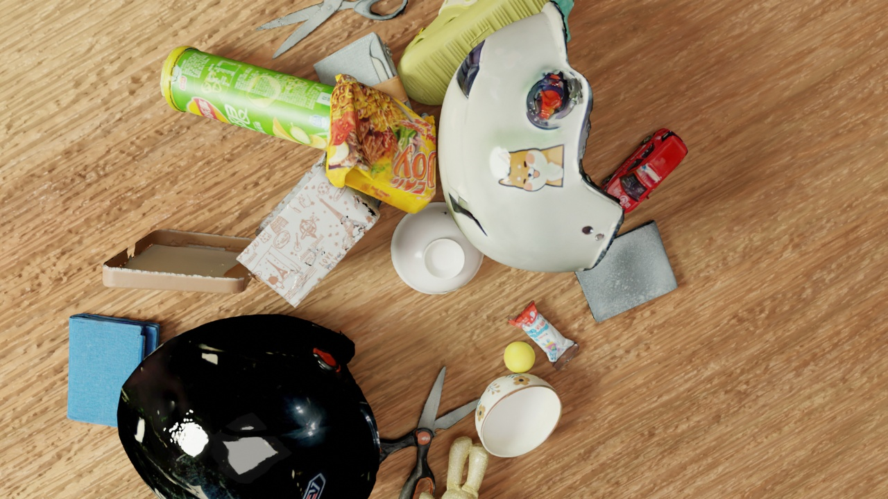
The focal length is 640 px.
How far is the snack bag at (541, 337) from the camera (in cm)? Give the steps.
Edge pixels: (521, 312), (569, 360)
Physical size parallel to the image plane ~ 8.9 cm
Apparent size = sqrt((569 - 521)**2 + (360 - 312)**2) = 68 px
Distance from the camera = focal length * physical size / apparent size = 640 * 8.9 / 68 = 83.8 cm
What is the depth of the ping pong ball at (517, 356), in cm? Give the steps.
Edge pixels: (518, 340), (518, 373)
Physical size parallel to the image plane ~ 4.2 cm
Apparent size = 373 - 340 = 33 px
Distance from the camera = focal length * physical size / apparent size = 640 * 4.2 / 33 = 81.5 cm
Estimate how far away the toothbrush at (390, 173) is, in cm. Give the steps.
Edge pixels: (431, 115), (389, 205)
Physical size parallel to the image plane ~ 11.9 cm
Apparent size = sqrt((431 - 389)**2 + (205 - 115)**2) = 99 px
Distance from the camera = focal length * physical size / apparent size = 640 * 11.9 / 99 = 76.9 cm
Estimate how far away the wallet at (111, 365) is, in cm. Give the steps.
Edge pixels: (111, 316), (111, 426)
Physical size parallel to the image plane ~ 13.2 cm
Apparent size = 426 - 316 = 110 px
Distance from the camera = focal length * physical size / apparent size = 640 * 13.2 / 110 = 76.8 cm
